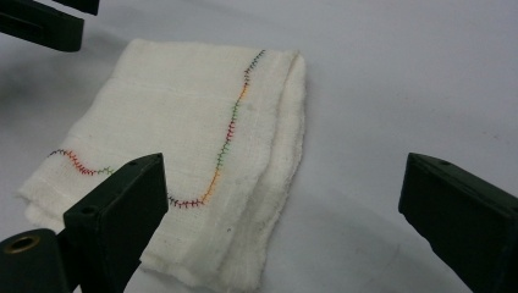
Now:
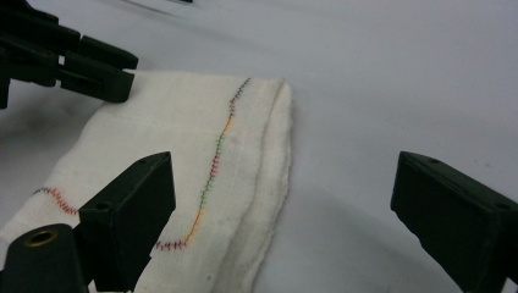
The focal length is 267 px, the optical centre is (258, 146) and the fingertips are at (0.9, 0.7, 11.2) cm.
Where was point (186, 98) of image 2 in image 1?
[201, 67]
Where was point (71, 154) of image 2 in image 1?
[85, 119]
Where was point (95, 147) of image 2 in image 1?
[110, 112]
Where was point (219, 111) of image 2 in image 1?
[234, 80]
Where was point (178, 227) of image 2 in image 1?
[196, 187]
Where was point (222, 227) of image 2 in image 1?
[240, 185]
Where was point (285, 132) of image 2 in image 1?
[299, 101]
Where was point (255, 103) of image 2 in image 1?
[270, 74]
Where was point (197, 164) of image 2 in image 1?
[213, 128]
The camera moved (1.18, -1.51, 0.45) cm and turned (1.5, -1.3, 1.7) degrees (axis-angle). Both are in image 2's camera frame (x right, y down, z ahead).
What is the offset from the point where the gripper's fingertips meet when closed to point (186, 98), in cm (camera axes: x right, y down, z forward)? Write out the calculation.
Same point in image 1: (201, 67)
Lens distortion: small
With the camera's turn undone = (201, 67) rotated by (-1.5, 1.3, -1.7) degrees = (206, 77)
Shift in y = 77 - 98 = -21 px
Pixels from centre = 77 - 146 = -69 px
Depth = (focal length · move down - pixels from centre · move ahead) / shift = (267 · (-1.51) - (-69) · 0.45) / (-21) = (-403.17 - (-31.05)) / (-21) = -372.12 / (-21) = 17.7 cm
Right of the camera = (x - centre x) · depth / focal length = (186 - 258) · 17.7 / 267 = -4.8 cm
Down from the camera = (y - centre y) · depth / focal length = (98 - 146) · 17.7 / 267 = -3.2 cm
Offset = (right, down, depth) - fingertips = (-4.8, -3.2, 17.7) - (0.9, 0.7, 11.2) = (-5.7, -3.9, 6.5) cm
If I closed now, would that point be between the fingertips? no
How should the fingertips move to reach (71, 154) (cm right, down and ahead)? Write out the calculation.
Same point in image 1: (85, 119)
Lens distortion: small
With the camera's turn undone = (85, 119) rotated by (-1.5, 1.3, -1.7) degrees = (93, 131)
Shift in y = 131 - 154 = -23 px
Pixels from centre = 131 - 146 = -15 px
Depth = (focal length · move down - pixels from centre · move ahead) / shift = (267 · (-1.51) - (-15) · 0.45) / (-23) = (-403.17 - (-6.75)) / (-23) = -396.42 / (-23) = 17.2 cm
Right of the camera ≈ -12.2 cm
Down from the camera ≈ 0.5 cm
Offset = (right, down, depth) - fingertips = (-12.2, 0.5, 17.2) - (0.9, 0.7, 11.2) = (-13.1, -0.2, 6.0) cm
If I closed now, would that point be between the fingertips? no
